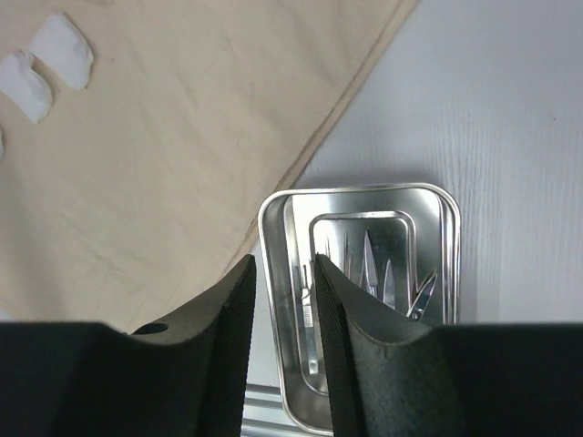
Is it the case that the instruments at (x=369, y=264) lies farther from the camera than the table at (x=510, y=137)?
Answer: yes
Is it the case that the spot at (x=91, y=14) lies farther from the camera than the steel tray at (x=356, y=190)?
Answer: yes
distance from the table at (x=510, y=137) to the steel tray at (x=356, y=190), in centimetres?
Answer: Somewhere around 12.3 centimetres.
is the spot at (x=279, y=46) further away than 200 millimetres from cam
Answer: yes
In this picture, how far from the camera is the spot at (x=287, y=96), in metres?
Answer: It's about 0.309 metres away.
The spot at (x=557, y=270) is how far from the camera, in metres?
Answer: It's roughly 0.279 metres from the lens.
